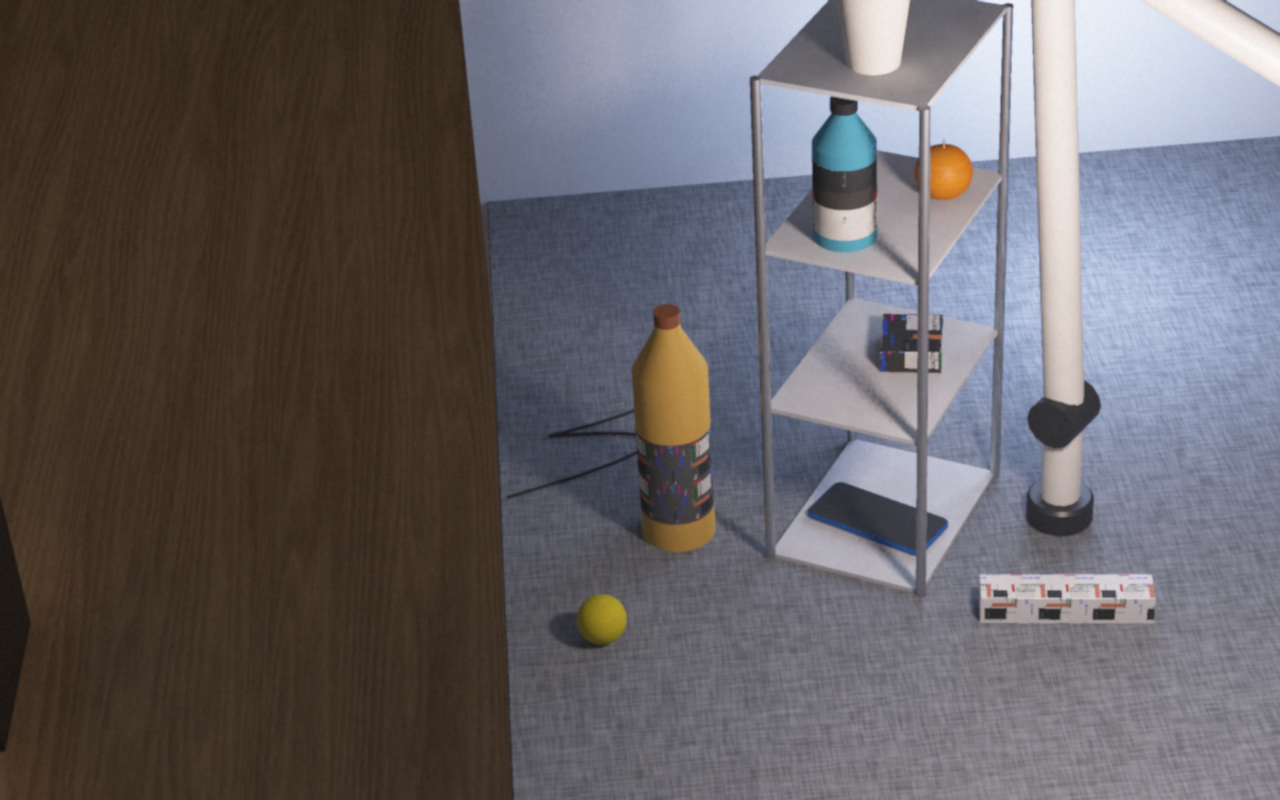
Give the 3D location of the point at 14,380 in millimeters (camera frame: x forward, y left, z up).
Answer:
(4926, 1195, 37)

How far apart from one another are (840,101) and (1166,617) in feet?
2.317

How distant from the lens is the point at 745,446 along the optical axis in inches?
127.39

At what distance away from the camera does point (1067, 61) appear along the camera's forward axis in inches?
107.75

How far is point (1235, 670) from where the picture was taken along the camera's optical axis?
2.835 metres

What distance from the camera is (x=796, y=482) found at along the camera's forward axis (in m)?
3.167

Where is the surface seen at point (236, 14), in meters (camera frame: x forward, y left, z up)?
(6.211, 0.972, 0.928)

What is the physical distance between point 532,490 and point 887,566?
1.513 feet

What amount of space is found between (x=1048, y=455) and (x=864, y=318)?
27.1 centimetres

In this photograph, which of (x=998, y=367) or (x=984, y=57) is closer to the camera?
(x=998, y=367)

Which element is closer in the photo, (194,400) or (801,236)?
(801,236)

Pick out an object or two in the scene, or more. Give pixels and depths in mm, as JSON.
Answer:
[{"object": "ball", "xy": [601, 619], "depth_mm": 2895}, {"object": "box", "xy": [1066, 598], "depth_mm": 2896}]

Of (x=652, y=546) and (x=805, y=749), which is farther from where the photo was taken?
(x=652, y=546)

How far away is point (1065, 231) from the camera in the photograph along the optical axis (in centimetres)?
284.2

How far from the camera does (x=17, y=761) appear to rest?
13.197ft

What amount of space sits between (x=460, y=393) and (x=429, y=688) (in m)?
0.838

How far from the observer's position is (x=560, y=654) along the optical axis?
2.920 meters

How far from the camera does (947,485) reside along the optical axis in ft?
10.287
